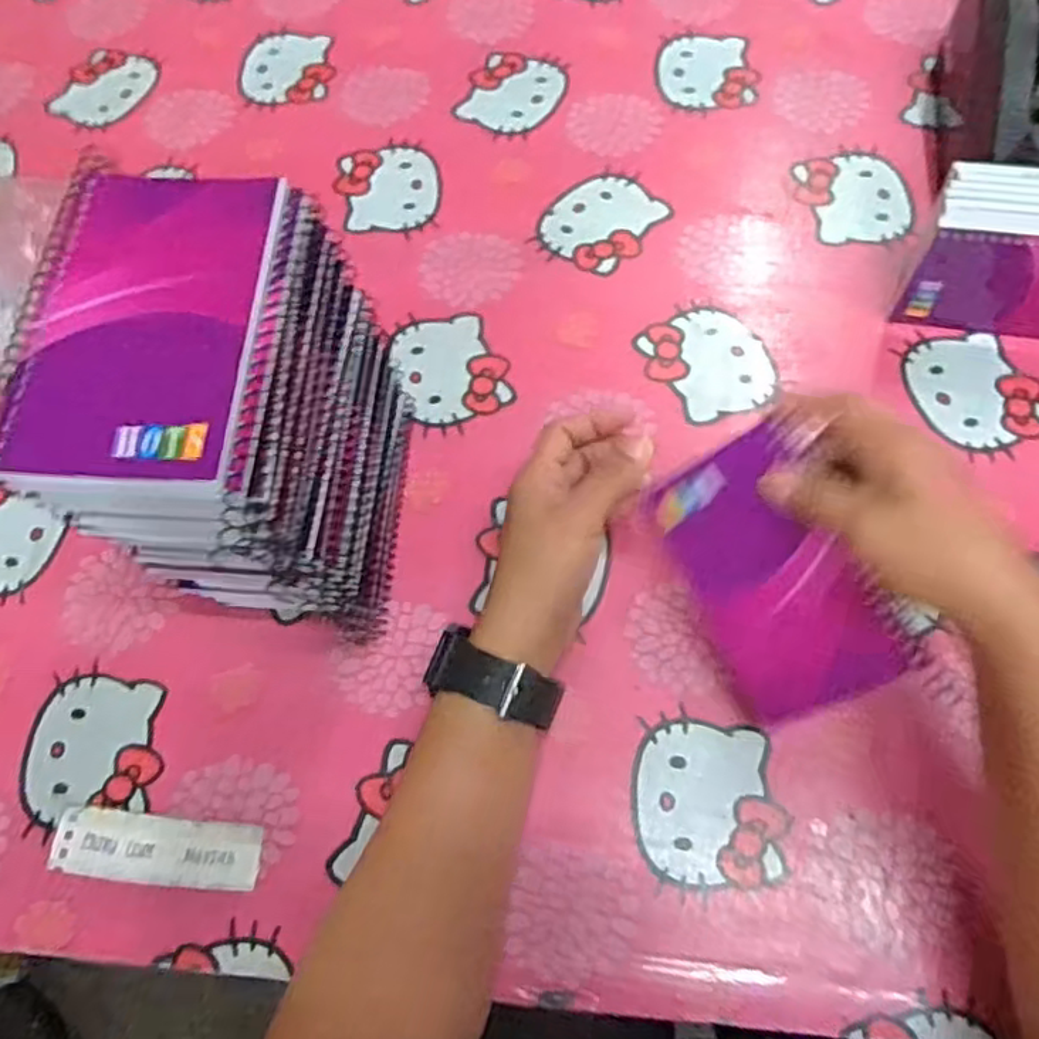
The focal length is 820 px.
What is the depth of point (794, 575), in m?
0.392
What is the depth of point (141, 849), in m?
0.411
